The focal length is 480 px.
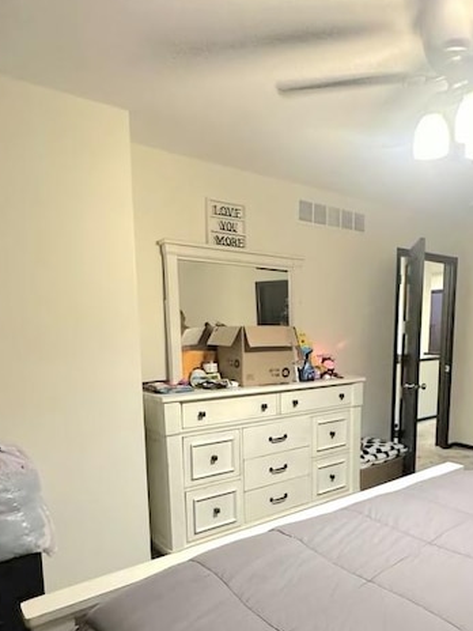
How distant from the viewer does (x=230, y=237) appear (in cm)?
325

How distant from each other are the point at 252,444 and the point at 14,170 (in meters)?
1.76

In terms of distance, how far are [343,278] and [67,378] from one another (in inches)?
92.4

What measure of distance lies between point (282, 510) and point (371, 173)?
225cm

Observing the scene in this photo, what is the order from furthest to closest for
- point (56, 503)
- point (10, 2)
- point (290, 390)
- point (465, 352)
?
point (465, 352) > point (290, 390) > point (56, 503) > point (10, 2)

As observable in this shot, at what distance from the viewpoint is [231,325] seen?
318 cm

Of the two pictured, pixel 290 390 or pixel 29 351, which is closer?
pixel 29 351

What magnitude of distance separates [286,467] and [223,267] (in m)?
1.34

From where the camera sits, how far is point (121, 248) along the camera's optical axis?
2.43 metres

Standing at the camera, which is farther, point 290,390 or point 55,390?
point 290,390

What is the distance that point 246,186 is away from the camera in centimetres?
333

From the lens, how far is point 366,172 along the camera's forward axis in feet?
10.6

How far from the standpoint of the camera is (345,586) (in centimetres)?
103

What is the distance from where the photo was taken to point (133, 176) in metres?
2.91

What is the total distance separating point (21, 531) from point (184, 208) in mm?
1985

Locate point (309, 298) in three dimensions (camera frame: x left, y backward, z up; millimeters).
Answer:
(-568, -3656, 98)

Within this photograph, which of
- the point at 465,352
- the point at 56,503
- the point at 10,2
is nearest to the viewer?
the point at 10,2

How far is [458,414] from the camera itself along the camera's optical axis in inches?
183

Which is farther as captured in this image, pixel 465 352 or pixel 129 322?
pixel 465 352

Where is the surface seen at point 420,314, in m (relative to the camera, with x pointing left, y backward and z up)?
(-1.39, -3.52, -0.02)

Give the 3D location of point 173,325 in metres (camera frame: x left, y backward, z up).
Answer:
(0.36, -2.96, -0.09)

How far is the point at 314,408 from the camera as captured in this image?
305 centimetres

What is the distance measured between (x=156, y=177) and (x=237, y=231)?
59cm
